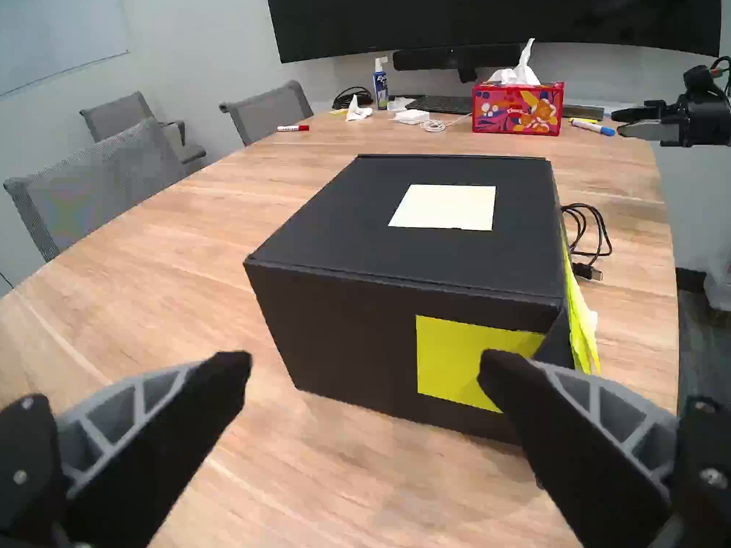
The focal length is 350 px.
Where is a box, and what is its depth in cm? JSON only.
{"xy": [349, 321], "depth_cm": 24.6}
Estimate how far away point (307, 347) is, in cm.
28.4
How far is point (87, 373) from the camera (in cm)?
38.4
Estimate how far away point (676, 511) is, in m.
0.038
